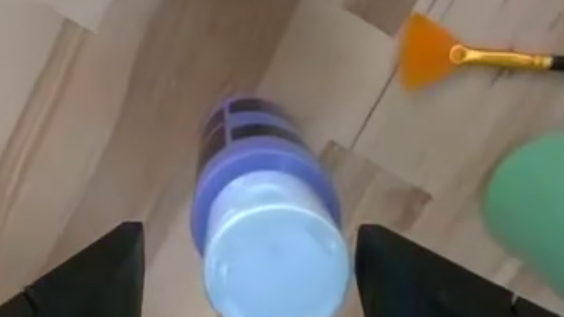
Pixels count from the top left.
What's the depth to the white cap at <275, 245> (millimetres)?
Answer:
99 millimetres
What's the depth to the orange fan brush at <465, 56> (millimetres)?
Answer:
193 millimetres
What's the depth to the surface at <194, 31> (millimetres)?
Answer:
181 millimetres
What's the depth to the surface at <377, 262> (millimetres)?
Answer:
93 millimetres
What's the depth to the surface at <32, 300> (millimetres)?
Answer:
67 millimetres
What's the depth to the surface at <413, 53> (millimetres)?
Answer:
193 millimetres
